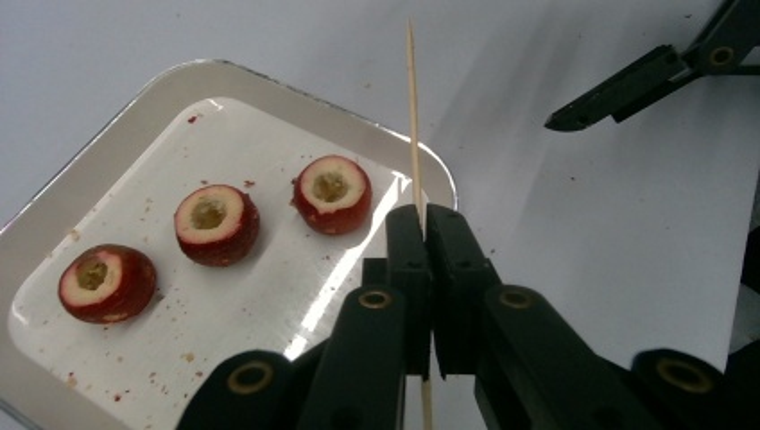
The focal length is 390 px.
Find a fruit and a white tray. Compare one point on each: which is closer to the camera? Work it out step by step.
Fruit: pixel (217, 212), depth ~ 15.1 cm
White tray: pixel (217, 126), depth ~ 18.5 cm
Comparison: 15.1 < 18.5
Closer: fruit
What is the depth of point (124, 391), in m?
0.137
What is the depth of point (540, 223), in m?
0.167
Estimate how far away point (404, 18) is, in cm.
21.9
